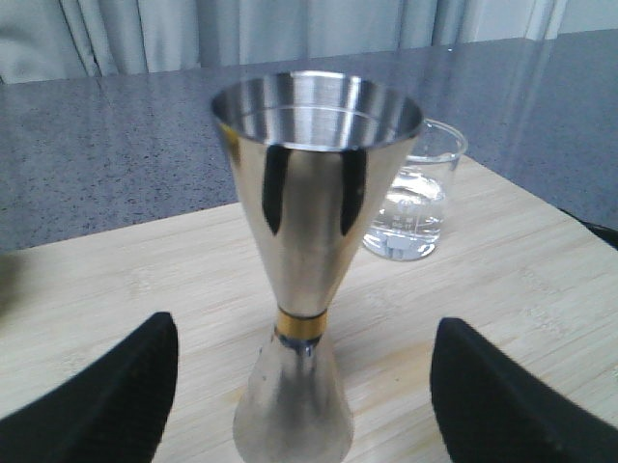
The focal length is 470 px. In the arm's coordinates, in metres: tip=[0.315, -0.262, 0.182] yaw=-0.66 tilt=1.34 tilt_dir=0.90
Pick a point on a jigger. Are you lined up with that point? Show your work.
Jigger: at (312, 173)
Where the gripper would land if lowered vertically: (308, 347)
Offset right in the picture ≈ -0.004 m
Offset up in the picture ≈ 0.000 m
Picture right, in the arm's axes = (cos(yaw), sin(yaw)) = (cos(-0.66), sin(-0.66)) = (0.790, -0.613)
Picture up, in the arm's axes = (-sin(yaw), cos(yaw)) = (0.613, 0.790)
Move = offset right * picture right + offset up * picture up = -0.004 * (0.790, -0.613) + 0.000 * (0.613, 0.790) = (-0.003, 0.002) m
Target = tip + move = (0.315, -0.262) + (-0.003, 0.002) = (0.312, -0.260) m
Length of the move = sqrt((-0.003)^2 + 0.002^2) = 0.004 m
Lined up (within 0.02 m)? 0.004 < 0.02, so yes
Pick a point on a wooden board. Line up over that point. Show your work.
Wooden board: at (516, 269)
Where the gripper would land if lowered vertically: (308, 347)
Offset right in the picture ≈ 0.114 m
Offset up in the picture ≈ 0.110 m
Picture right, in the arm's axes = (cos(yaw), sin(yaw)) = (cos(-0.66), sin(-0.66)) = (0.790, -0.613)
Picture up, in the arm's axes = (-sin(yaw), cos(yaw)) = (0.613, 0.790)
Move = offset right * picture right + offset up * picture up = 0.114 * (0.790, -0.613) + 0.110 * (0.613, 0.790) = (0.157, 0.017) m
Target = tip + move = (0.315, -0.262) + (0.157, 0.017) = (0.472, -0.245) m
Length of the move = sqrt(0.157^2 + 0.017^2) = 0.158 m
Lined up before the move (within 0.02 m)? 0.158 >= 0.02, so no
